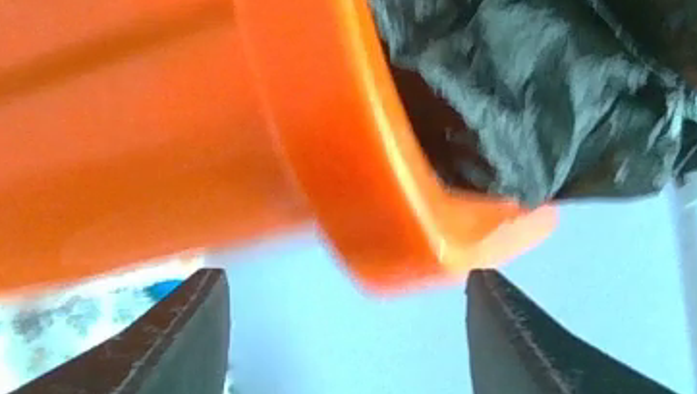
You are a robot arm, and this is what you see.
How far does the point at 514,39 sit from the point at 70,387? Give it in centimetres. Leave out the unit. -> 14.5
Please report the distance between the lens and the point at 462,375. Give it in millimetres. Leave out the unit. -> 845
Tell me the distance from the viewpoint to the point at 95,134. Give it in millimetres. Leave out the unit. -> 171
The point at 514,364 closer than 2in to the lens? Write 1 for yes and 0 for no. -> 0
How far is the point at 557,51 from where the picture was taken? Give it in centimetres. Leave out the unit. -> 21.0
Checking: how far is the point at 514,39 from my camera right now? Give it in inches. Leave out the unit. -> 8.0
